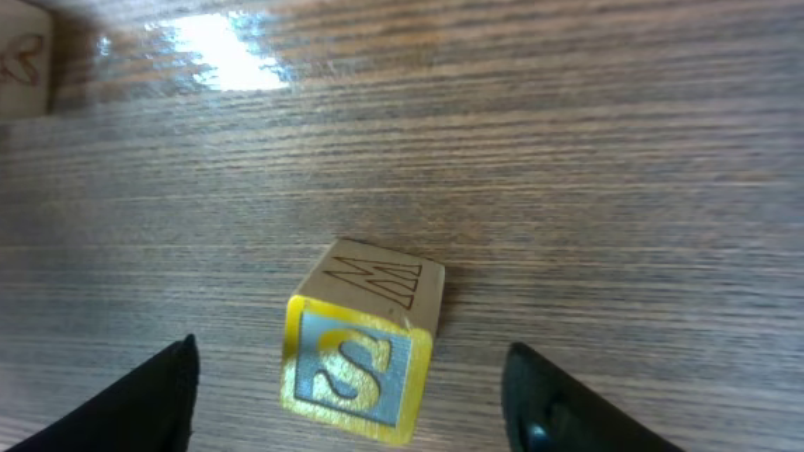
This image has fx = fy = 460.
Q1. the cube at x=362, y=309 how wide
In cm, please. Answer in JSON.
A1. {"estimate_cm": 2.9}

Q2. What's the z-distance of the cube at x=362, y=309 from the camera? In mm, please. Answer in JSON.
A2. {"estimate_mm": 88}

